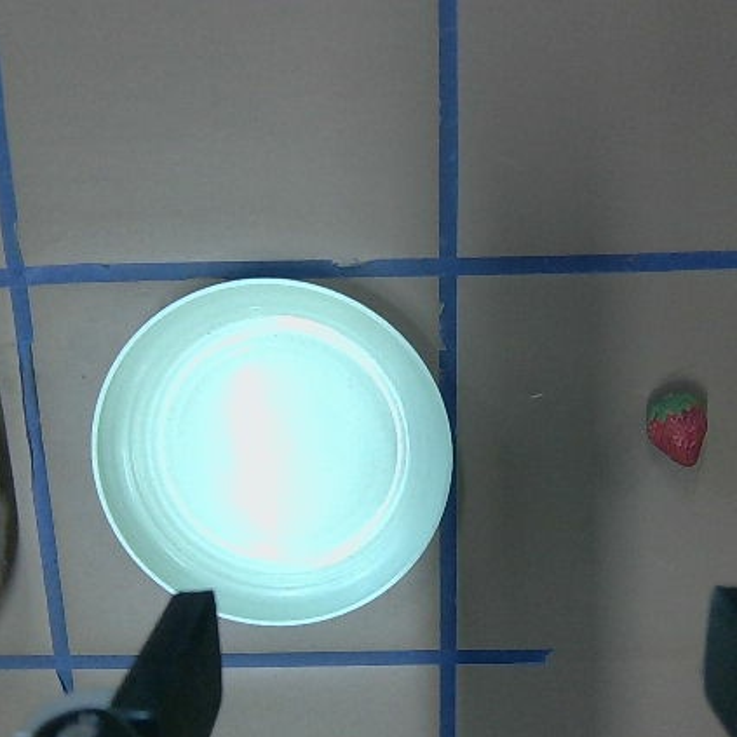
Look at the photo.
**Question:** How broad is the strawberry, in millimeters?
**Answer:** 31 mm

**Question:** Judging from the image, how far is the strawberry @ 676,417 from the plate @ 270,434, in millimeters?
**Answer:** 224 mm

